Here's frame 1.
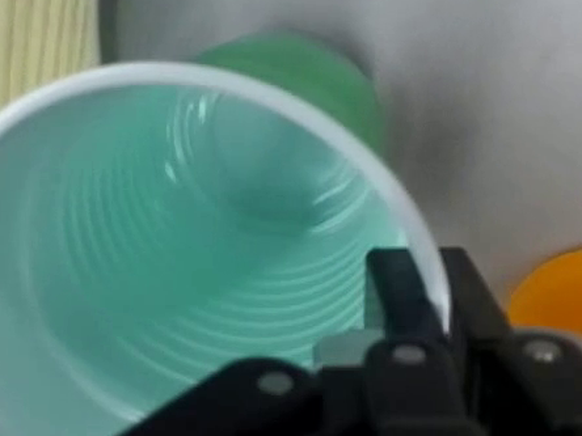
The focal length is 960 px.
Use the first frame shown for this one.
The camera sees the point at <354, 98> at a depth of 24.7 cm.
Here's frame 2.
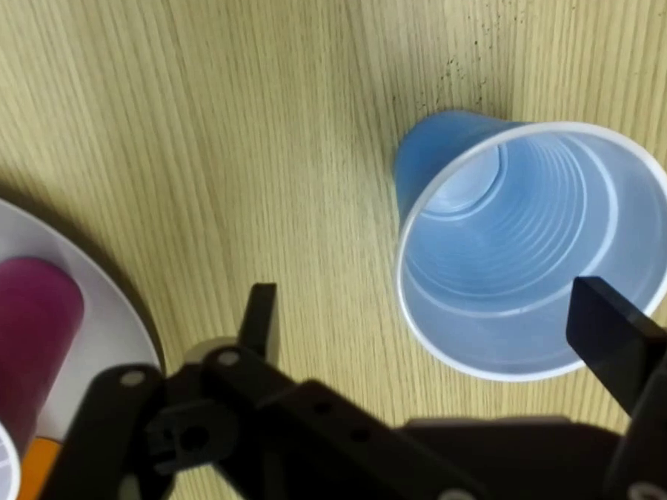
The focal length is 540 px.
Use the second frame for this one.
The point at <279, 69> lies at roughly 26.0 cm from the camera.
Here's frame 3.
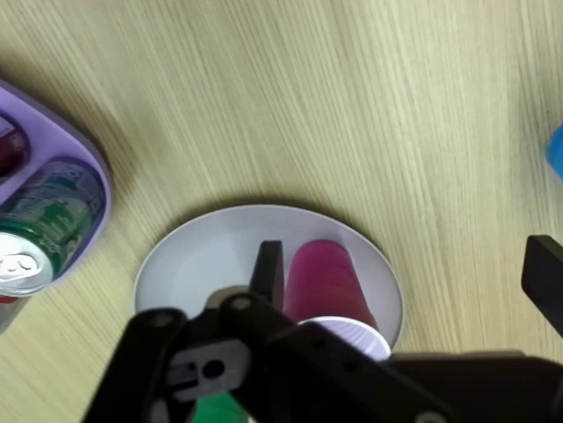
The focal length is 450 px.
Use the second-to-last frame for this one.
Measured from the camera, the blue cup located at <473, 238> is 26.4 cm away.
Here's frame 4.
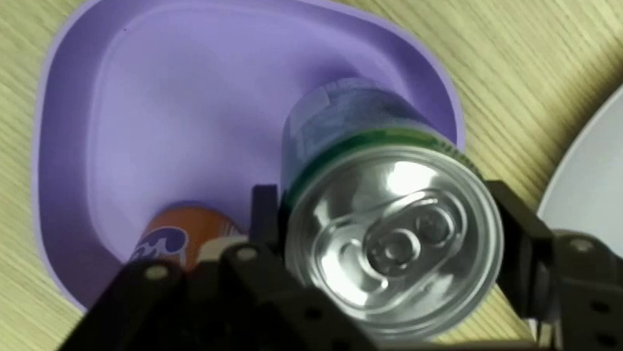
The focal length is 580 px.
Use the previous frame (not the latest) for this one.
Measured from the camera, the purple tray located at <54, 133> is 37.6 cm away.
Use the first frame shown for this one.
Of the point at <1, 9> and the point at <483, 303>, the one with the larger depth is the point at <1, 9>.
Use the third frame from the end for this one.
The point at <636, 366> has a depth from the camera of 13.0 cm.
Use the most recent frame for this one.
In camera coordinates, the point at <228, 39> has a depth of 25.4 cm.
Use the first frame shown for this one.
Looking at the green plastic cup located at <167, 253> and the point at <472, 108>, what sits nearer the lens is the green plastic cup located at <167, 253>.
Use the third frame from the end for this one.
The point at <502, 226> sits 26.2 cm from the camera.
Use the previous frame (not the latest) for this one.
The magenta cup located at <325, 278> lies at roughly 34.3 cm from the camera.
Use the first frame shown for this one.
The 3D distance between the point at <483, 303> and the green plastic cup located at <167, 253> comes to 10.0 cm.
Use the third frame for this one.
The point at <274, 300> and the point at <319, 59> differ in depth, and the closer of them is the point at <274, 300>.
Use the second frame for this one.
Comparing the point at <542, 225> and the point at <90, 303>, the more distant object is the point at <90, 303>.
